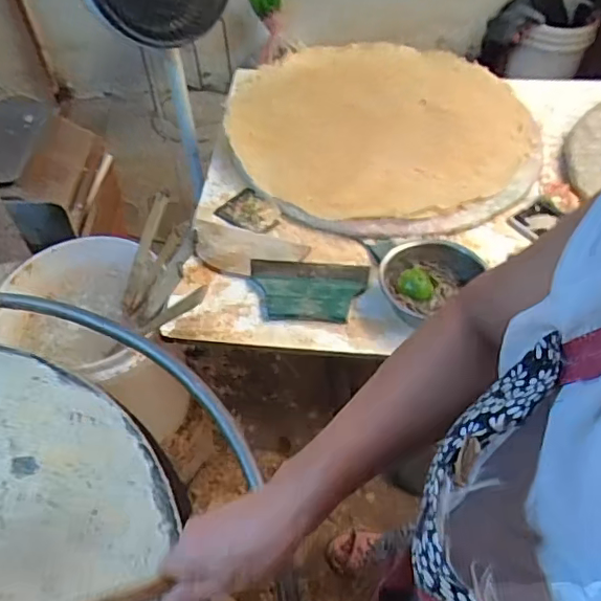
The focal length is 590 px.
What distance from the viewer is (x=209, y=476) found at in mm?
1139

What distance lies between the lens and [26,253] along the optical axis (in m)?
1.079

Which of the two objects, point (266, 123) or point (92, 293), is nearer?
point (92, 293)

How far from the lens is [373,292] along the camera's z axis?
0.932m

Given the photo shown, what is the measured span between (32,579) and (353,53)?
1.203 m

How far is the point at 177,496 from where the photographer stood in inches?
22.04

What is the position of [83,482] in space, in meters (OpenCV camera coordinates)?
(-0.210, 0.175, 0.566)

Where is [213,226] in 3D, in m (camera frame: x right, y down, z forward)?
(-0.153, -0.129, 1.028)

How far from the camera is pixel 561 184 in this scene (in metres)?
1.048

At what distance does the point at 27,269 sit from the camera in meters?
1.006

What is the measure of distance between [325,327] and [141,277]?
0.348 metres

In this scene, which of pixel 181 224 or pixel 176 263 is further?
pixel 181 224

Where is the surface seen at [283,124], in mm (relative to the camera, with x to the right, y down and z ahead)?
(-36, -364, 1210)

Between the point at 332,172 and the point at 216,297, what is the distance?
1.146ft

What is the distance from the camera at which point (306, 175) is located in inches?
43.09

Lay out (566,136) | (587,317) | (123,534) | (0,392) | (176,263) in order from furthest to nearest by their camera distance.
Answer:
(566,136)
(176,263)
(0,392)
(123,534)
(587,317)

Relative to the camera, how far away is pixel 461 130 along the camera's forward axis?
1170 mm

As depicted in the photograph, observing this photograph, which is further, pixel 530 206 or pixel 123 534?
pixel 530 206

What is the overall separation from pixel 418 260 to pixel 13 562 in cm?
68.3

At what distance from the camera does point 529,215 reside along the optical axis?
103.9 centimetres

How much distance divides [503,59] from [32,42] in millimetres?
1812

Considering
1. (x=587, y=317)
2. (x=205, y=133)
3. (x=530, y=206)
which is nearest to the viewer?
(x=587, y=317)

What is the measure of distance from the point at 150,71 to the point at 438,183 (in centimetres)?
158.5
